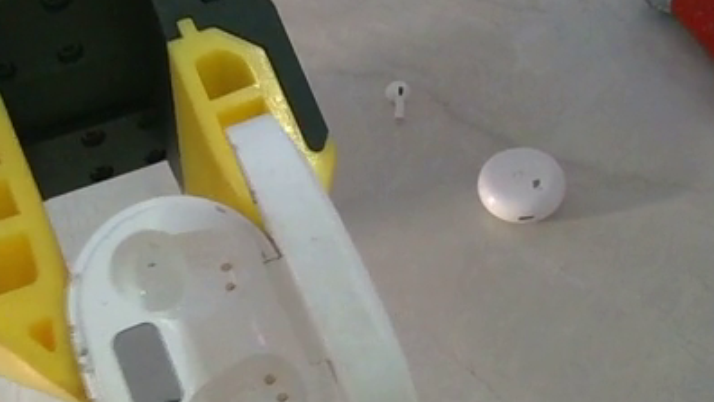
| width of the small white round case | 4.9 centimetres. |
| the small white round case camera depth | 40.6 centimetres. |
